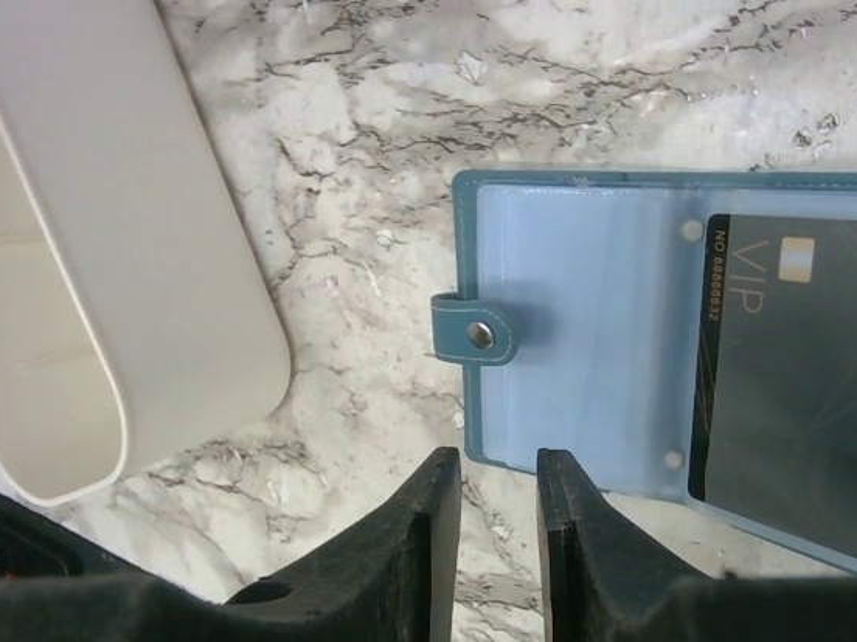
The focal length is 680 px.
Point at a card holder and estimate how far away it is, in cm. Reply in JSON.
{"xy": [569, 321], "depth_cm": 21.1}
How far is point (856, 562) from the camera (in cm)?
17.4
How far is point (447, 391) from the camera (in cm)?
25.5
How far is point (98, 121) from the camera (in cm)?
23.6
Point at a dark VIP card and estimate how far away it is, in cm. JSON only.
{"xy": [808, 278], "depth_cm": 16.8}
